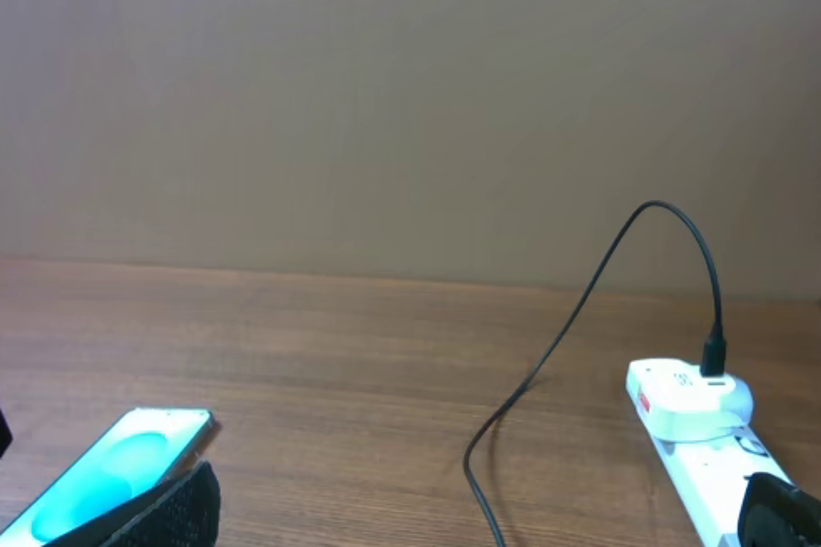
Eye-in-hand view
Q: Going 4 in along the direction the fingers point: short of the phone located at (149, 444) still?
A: Yes
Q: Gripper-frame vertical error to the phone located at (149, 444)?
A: 17.5 cm down
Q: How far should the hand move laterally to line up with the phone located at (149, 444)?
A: 23.1 cm left
